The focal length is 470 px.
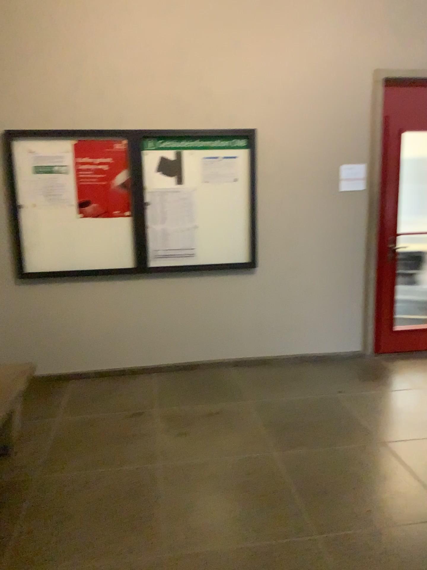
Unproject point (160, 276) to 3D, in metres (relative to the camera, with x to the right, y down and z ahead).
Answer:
(-0.44, -0.02, 3.92)

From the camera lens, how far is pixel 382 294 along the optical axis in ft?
13.8

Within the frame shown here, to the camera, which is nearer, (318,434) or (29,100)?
(318,434)

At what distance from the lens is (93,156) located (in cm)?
369

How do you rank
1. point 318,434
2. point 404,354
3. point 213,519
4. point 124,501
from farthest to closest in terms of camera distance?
point 404,354 > point 318,434 > point 124,501 > point 213,519

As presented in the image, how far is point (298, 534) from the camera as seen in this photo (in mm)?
2078

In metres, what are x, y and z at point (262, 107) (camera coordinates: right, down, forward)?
(0.40, -1.38, 3.79)

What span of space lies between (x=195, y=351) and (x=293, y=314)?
0.92 metres

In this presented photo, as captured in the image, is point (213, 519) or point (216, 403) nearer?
point (213, 519)

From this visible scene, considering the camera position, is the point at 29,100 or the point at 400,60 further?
the point at 400,60

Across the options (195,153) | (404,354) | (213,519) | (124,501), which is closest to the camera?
(213,519)

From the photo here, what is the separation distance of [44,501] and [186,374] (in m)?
1.75

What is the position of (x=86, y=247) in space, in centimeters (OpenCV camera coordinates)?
(-102, -25, 381)

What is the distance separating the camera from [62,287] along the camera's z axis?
3.84m

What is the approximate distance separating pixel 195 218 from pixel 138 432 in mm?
1746

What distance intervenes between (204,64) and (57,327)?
2.41 m

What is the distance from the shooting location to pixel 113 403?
343cm

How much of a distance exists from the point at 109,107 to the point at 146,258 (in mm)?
1210

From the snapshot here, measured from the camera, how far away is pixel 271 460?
2643mm

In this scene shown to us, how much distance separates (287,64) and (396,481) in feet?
10.1

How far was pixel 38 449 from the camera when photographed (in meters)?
2.82

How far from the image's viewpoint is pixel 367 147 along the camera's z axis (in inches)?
155

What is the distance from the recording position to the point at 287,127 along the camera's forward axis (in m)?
3.84
